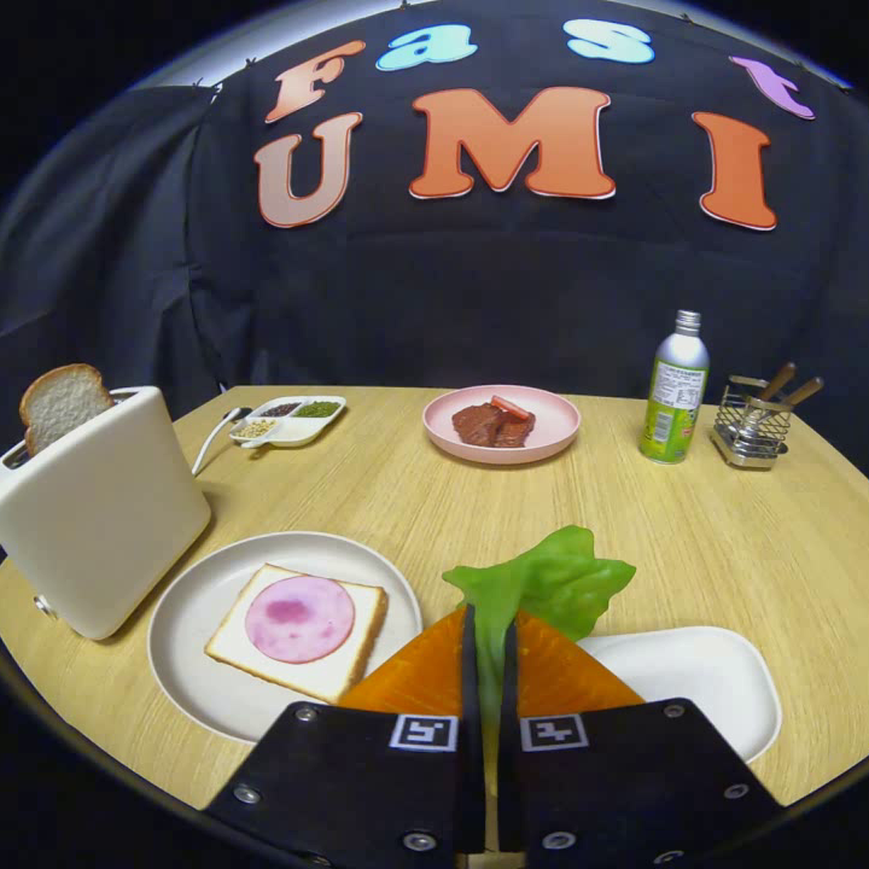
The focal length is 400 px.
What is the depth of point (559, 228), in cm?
59.1
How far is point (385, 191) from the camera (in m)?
0.600
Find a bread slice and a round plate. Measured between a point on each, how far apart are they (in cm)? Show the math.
Bread slice: pixel (322, 677), depth ≈ 17.6 cm
Round plate: pixel (554, 412), depth ≈ 57.2 cm
Offset in the image plane ≈ 28.5 cm
Depth offset = 57.2 − 17.6 = 39.6 cm
Straight-line distance = √(offset in the image plane² + depth offset²) = √(28.5² + 39.6²) = 48.8 cm
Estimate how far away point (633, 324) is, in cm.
66.5
